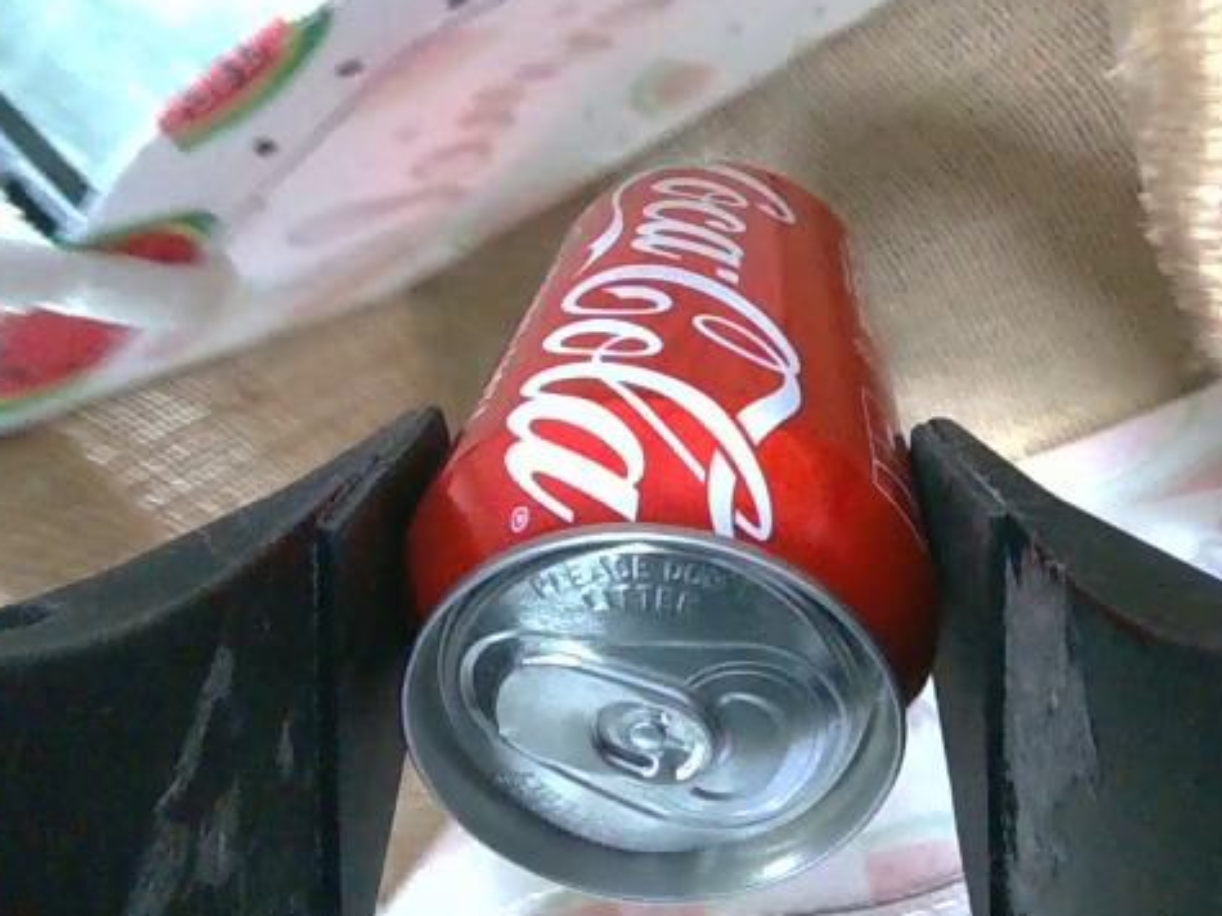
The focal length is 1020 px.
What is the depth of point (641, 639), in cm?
10.6
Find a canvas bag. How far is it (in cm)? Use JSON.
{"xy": [1068, 201], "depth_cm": 23.7}
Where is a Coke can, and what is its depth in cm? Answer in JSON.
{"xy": [667, 554], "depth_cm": 10.1}
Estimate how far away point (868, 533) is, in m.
0.109
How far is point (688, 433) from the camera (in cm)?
10.8
